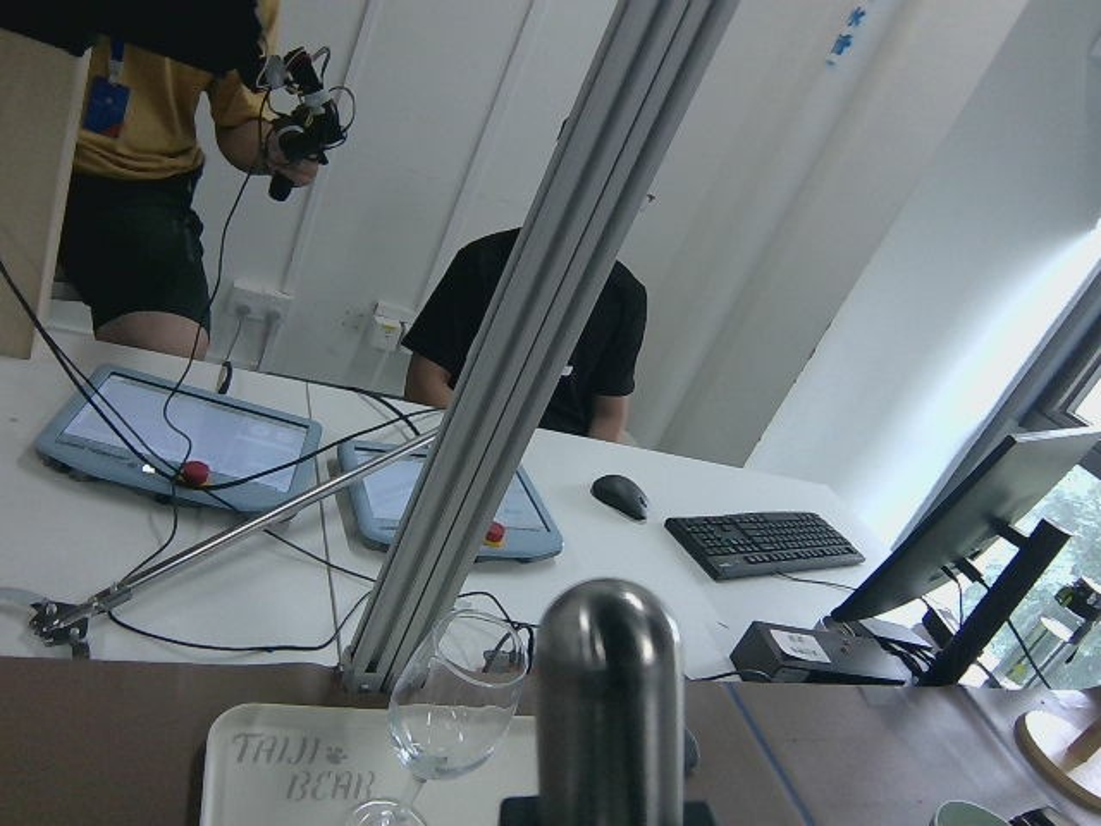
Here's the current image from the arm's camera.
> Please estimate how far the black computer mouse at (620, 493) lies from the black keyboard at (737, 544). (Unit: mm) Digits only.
224
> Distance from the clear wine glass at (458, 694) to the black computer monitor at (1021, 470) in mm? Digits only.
825
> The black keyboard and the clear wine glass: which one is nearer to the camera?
clear wine glass
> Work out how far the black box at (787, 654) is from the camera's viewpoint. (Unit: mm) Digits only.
1044
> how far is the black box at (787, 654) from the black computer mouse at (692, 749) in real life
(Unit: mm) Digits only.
346
